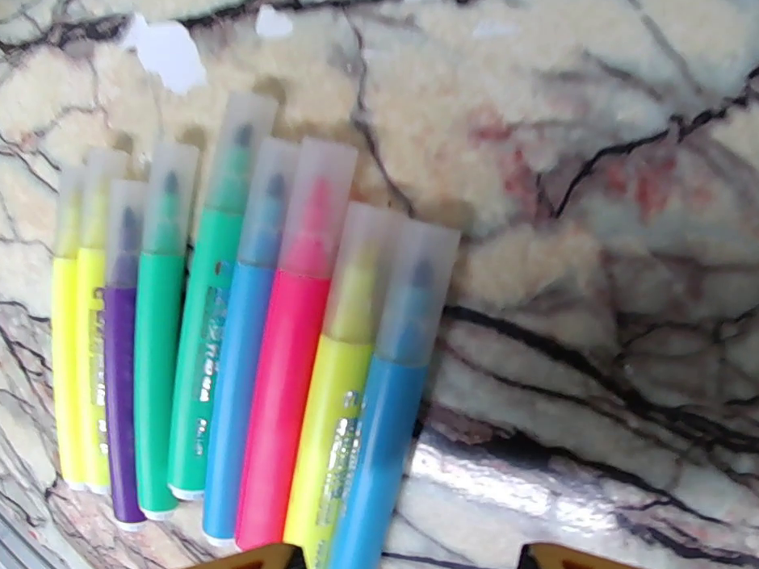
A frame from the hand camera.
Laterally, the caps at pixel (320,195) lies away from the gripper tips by 2.7 cm to the left.
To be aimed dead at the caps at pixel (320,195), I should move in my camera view up.
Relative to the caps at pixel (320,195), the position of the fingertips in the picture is lower.
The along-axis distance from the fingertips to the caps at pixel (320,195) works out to 7.5 cm.
